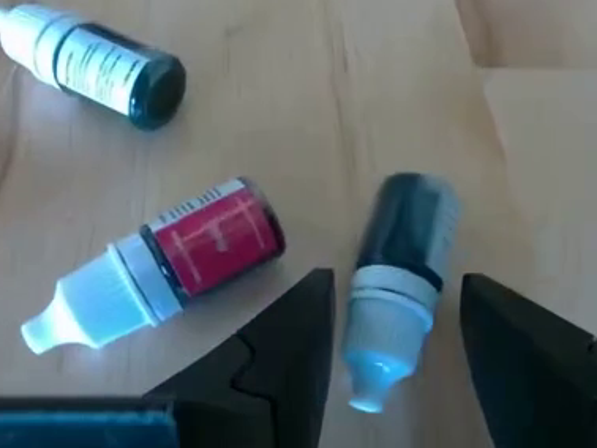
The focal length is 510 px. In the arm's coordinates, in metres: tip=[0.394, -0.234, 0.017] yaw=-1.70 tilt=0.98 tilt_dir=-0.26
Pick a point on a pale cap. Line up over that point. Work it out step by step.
Pale cap: pixel (387, 327)
Going straight down, the gripper lands at: (407, 297)
Offset right in the picture ≈ -0.006 m
Offset up in the picture ≈ -0.010 m
Picture right, in the arm's axes = (cos(yaw), sin(yaw)) = (cos(-1.70), sin(-1.70)) = (-0.129, -0.992)
Picture up, in the arm's axes = (-sin(yaw), cos(yaw)) = (0.992, -0.129)
Move = offset right × picture right + offset up × picture up = -0.006 × (-0.129, -0.992) + (-0.010) × (0.992, -0.129) = (-0.009, 0.007) m
Goal = tip + move = (0.394, -0.234) + (-0.009, 0.007) = (0.385, -0.227) m
Distance to move = √((-0.009)² + 0.007²) = 0.011 m
Lined up before moving (within 0.02 m)? 0.011 < 0.02, so yes
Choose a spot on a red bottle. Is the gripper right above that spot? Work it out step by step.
Red bottle: pixel (191, 251)
Going straight down, the gripper lands at: (407, 297)
Offset right in the picture ≈ -0.045 m
Offset up in the picture ≈ 0.001 m
Picture right, in the arm's axes = (cos(yaw), sin(yaw)) = (cos(-1.70), sin(-1.70)) = (-0.129, -0.992)
Picture up, in the arm's axes = (-sin(yaw), cos(yaw)) = (0.992, -0.129)
Move = offset right × picture right + offset up × picture up = -0.045 × (-0.129, -0.992) + 0.001 × (0.992, -0.129) = (0.007, 0.045) m
Goal = tip + move = (0.394, -0.234) + (0.007, 0.045) = (0.401, -0.189) m
Distance to move = √(0.007² + 0.045²) = 0.046 m
Lined up (within 0.02 m)? 0.046 ≥ 0.02, so no
